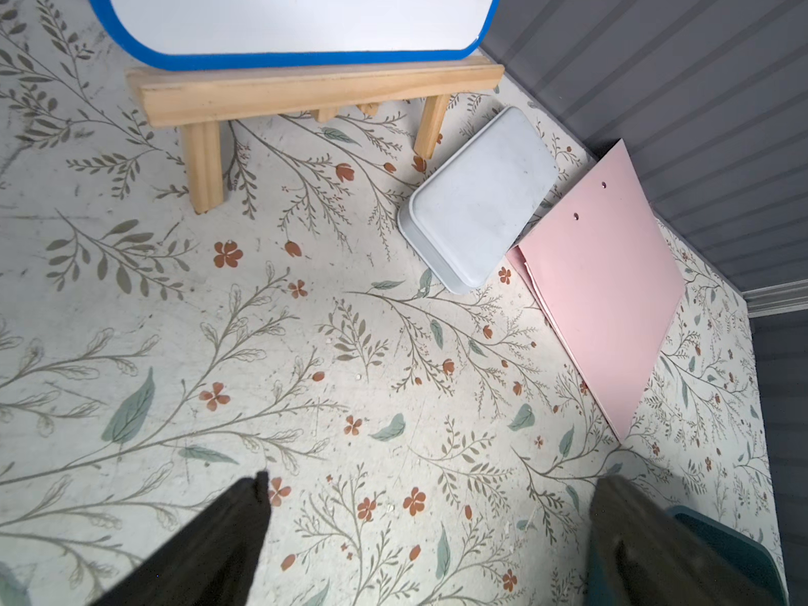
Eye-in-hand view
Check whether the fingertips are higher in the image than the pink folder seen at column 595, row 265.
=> No.
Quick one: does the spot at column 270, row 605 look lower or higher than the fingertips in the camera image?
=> Lower.
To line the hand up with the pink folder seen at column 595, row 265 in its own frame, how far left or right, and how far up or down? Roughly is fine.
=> Right by 198 mm; down by 60 mm.
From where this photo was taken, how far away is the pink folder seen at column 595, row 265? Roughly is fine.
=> 399 mm.
